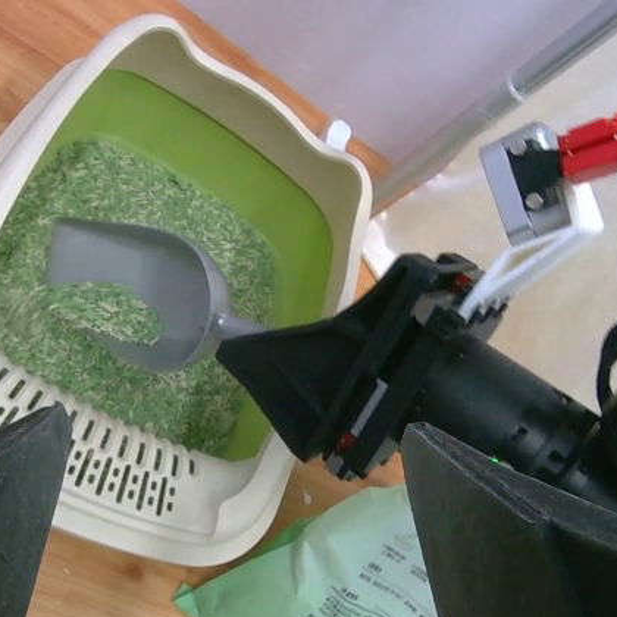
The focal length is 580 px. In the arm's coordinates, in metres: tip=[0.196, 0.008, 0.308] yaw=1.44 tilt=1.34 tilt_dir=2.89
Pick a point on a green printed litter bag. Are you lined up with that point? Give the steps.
Green printed litter bag: at (337, 598)
Where the gripper would land if lowered vertically: (18, 543)
Gap right in the picture: about 0.198 m
Gap up in the picture: about -0.028 m
Picture right, in the arm's axes = (cos(yaw), sin(yaw)) = (cos(1.44), sin(1.44)) = (0.130, 0.991)
Picture up, in the arm's axes = (-sin(yaw), cos(yaw)) = (-0.991, 0.130)
Move = gap right * picture right + gap up * picture up = 0.198 * (0.130, 0.991) + (-0.028) * (-0.991, 0.130) = (0.053, 0.193) m
Target = tip + move = (0.196, 0.008) + (0.053, 0.193) = (0.249, 0.201) m
Length of the move = sqrt(0.053^2 + 0.193^2) = 0.200 m
Lined up (within 0.02 m)? 0.200 >= 0.02, so no
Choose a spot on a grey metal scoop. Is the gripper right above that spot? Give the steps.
Grey metal scoop: at (171, 272)
Where the gripper would land if lowered vertically: (18, 543)
Gap right in the picture: about 0.030 m
Gap up in the picture: about 0.135 m
Picture right, in the arm's axes = (cos(yaw), sin(yaw)) = (cos(1.44), sin(1.44)) = (0.130, 0.991)
Picture up, in the arm's axes = (-sin(yaw), cos(yaw)) = (-0.991, 0.130)
Move = gap right * picture right + gap up * picture up = 0.030 * (0.130, 0.991) + 0.135 * (-0.991, 0.130) = (-0.130, 0.047) m
Target = tip + move = (0.196, 0.008) + (-0.130, 0.047) = (0.066, 0.055) m
Length of the move = sqrt((-0.130)^2 + 0.047^2) = 0.138 m
Lined up (within 0.02 m)? 0.138 >= 0.02, so no
